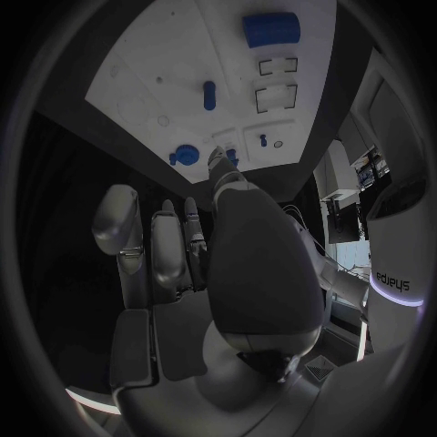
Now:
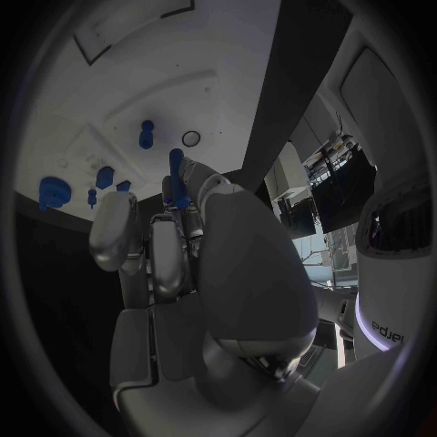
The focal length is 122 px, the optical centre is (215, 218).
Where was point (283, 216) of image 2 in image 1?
[330, 217]
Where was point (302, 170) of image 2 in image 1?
[352, 173]
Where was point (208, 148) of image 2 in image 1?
[283, 149]
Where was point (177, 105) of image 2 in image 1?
[277, 130]
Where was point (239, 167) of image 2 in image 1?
[297, 160]
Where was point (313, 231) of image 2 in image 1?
[357, 237]
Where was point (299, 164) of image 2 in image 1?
[347, 165]
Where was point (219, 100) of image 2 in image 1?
[293, 129]
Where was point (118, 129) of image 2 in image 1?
[249, 133]
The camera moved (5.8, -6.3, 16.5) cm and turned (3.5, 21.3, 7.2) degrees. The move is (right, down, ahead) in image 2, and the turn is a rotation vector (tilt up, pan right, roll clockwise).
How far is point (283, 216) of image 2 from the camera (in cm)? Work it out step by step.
Match in image 1: (330, 217)
Lens distortion: too large to triangulate
Depth ≈ 158.7 cm
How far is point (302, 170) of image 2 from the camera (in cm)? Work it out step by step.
Match in image 1: (352, 173)
Lens distortion: too large to triangulate
Depth ≈ 130.7 cm
